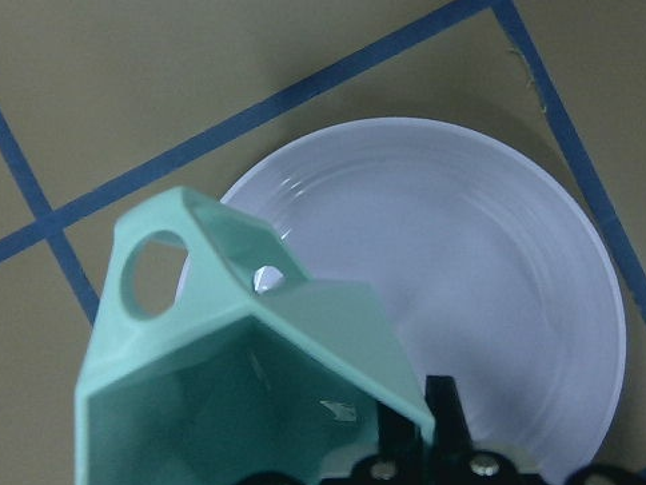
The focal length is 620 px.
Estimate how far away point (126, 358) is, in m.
0.14
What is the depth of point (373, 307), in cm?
17.2
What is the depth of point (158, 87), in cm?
29.4
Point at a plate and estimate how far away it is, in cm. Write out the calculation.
Position in the image: (487, 266)
Endpoints: (324, 130), (616, 406)
Apparent size = √((616 − 324)² + (406 − 130)²) = 402 px
Actual size ≈ 17.4 cm
Depth = focal length × actual size / apparent size = 620 × 17.4 / 402 = 26.8 cm
